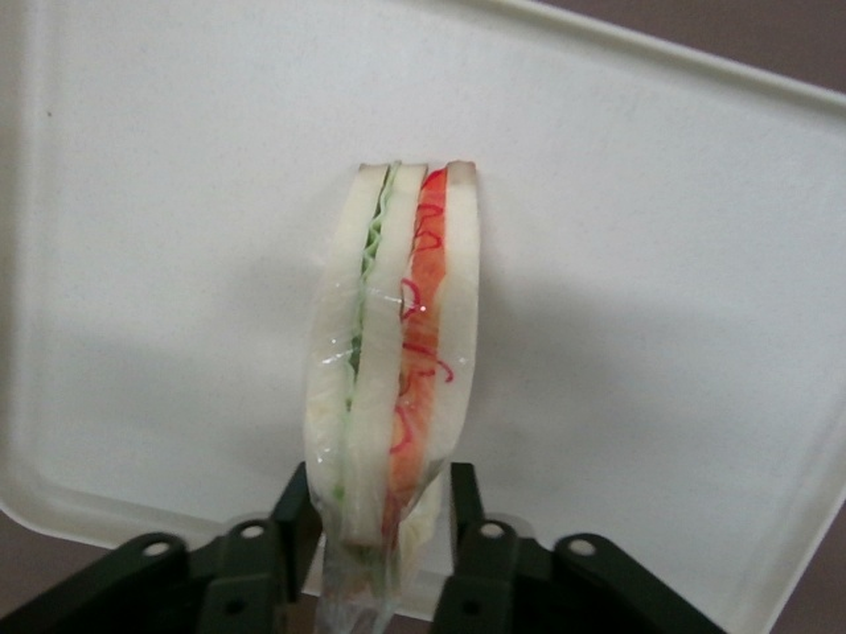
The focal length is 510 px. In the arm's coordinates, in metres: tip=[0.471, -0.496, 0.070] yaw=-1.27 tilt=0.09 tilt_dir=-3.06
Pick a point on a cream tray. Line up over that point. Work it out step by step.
Cream tray: at (661, 264)
Where the gripper would land: (388, 487)
Offset right in the picture ~ 0.108 m
Offset up in the picture ~ 0.062 m
Picture right, in the arm's axes = (cos(yaw), sin(yaw)) = (cos(-1.27), sin(-1.27)) = (0.296, -0.955)
Picture up, in the arm's axes = (-sin(yaw), cos(yaw)) = (0.955, 0.296)
Move = offset right * picture right + offset up * picture up = 0.108 * (0.296, -0.955) + 0.062 * (0.955, 0.296) = (0.091, -0.085) m
Goal = tip + move = (0.471, -0.496) + (0.091, -0.085) = (0.562, -0.581) m
Distance to move = sqrt(0.091**2 + (-0.085)**2) = 0.125 m
Lined up before moving (within 0.02 m)? 0.125 >= 0.02, so no
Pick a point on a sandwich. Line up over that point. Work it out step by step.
Sandwich: at (394, 371)
Where the gripper would land: (388, 487)
Offset right in the picture ~ 0.005 m
Offset up in the picture ~ 0.046 m
Picture right, in the arm's axes = (cos(yaw), sin(yaw)) = (cos(-1.27), sin(-1.27)) = (0.296, -0.955)
Picture up, in the arm's axes = (-sin(yaw), cos(yaw)) = (0.955, 0.296)
Move = offset right * picture right + offset up * picture up = 0.005 * (0.296, -0.955) + 0.046 * (0.955, 0.296) = (0.045, 0.009) m
Goal = tip + move = (0.471, -0.496) + (0.045, 0.009) = (0.516, -0.487) m
Distance to move = sqrt(0.045**2 + 0.009**2) = 0.046 m
Lined up before moving (within 0.02 m)? 0.046 >= 0.02, so no
